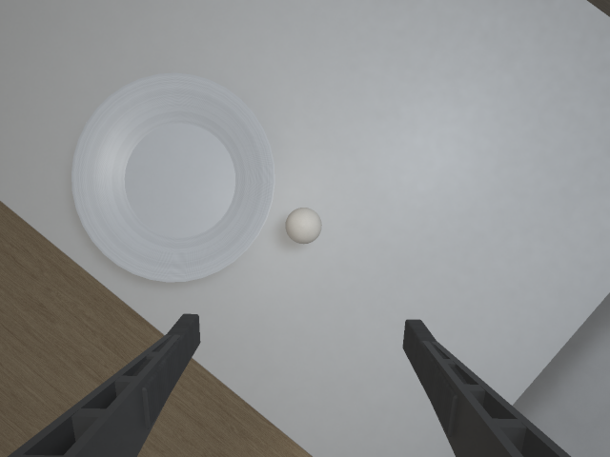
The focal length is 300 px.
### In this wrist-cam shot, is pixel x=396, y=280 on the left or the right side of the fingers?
Right.

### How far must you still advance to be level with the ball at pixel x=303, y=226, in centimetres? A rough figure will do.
21 centimetres.

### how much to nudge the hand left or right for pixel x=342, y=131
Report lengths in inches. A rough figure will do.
Right: 2 inches.

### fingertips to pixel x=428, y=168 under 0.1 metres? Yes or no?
No.

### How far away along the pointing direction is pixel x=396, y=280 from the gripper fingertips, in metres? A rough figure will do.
0.23 metres.

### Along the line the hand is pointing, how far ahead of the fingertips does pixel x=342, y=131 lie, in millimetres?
271 millimetres.

